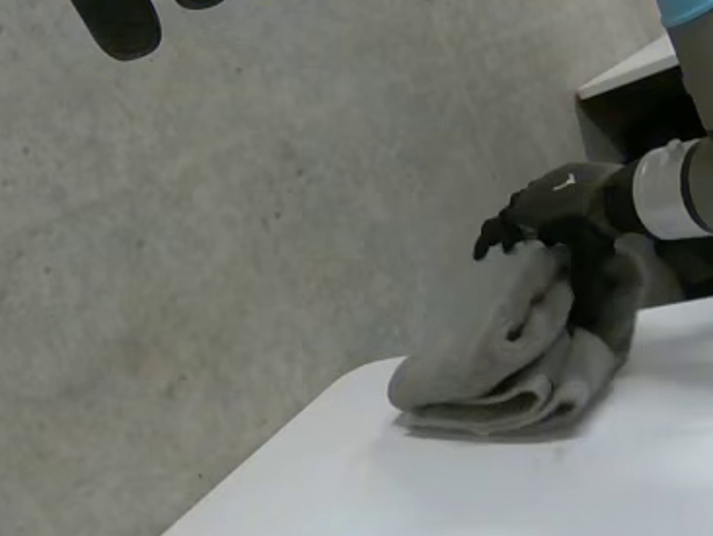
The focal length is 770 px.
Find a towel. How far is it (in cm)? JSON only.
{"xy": [528, 369], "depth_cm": 56.9}
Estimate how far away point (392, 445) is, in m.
0.67
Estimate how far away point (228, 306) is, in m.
0.83
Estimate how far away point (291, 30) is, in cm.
100.6
